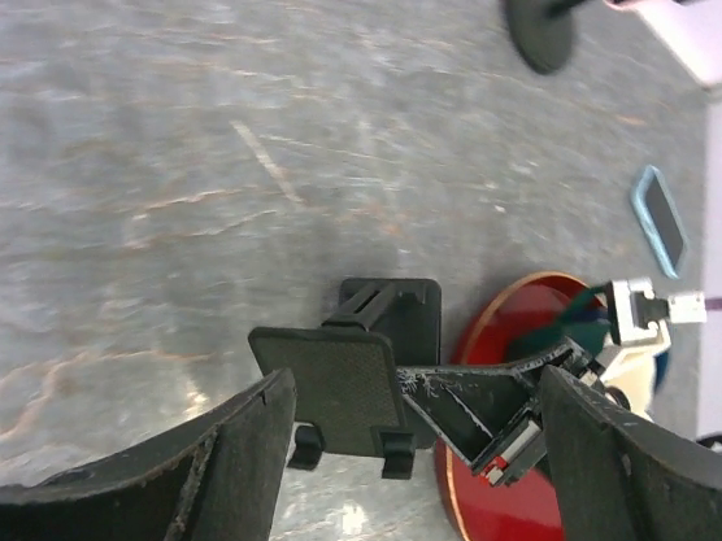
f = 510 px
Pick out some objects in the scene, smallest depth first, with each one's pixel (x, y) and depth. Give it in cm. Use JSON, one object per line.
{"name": "black round base", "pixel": [546, 43], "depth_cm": 52.2}
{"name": "blue smartphone", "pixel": [656, 212], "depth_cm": 68.7}

